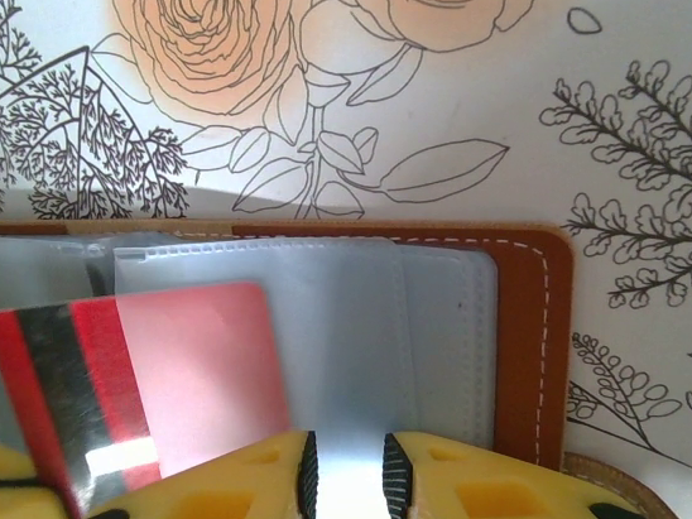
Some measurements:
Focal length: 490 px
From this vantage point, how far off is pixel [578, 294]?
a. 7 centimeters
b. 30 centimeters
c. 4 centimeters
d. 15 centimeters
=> a. 7 centimeters
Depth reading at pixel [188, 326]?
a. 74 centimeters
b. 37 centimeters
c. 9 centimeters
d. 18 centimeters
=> c. 9 centimeters
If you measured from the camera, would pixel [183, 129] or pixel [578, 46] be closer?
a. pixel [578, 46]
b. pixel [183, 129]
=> a. pixel [578, 46]
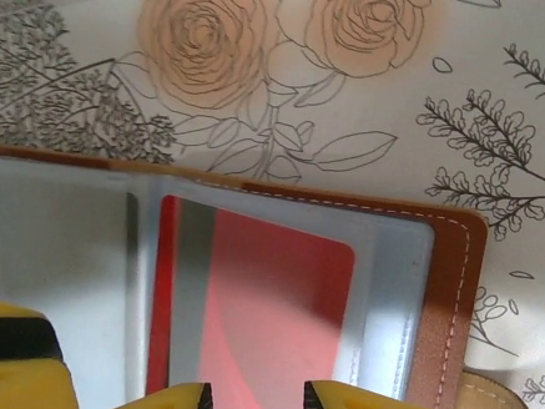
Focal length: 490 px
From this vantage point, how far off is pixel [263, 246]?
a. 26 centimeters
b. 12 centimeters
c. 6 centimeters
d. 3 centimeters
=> b. 12 centimeters
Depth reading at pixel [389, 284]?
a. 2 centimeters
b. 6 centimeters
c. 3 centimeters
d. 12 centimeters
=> d. 12 centimeters
